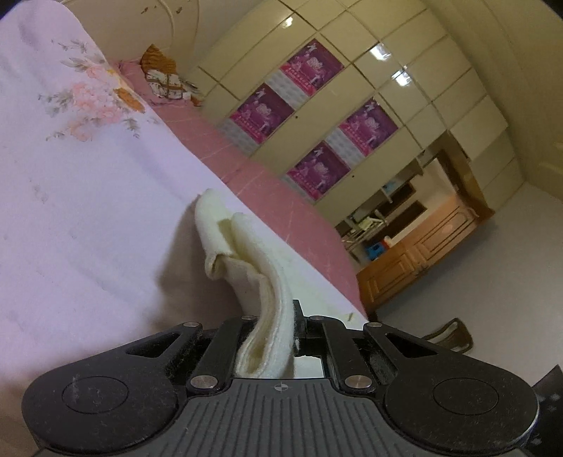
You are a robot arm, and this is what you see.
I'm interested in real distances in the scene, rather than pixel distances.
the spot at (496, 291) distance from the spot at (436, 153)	168 centimetres
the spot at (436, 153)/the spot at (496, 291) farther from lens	the spot at (436, 153)
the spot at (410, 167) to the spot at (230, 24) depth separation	94 centimetres
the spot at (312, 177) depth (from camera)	240 centimetres
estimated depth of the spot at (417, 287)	288 centimetres
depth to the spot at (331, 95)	200 centimetres
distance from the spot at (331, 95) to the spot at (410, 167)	120 centimetres
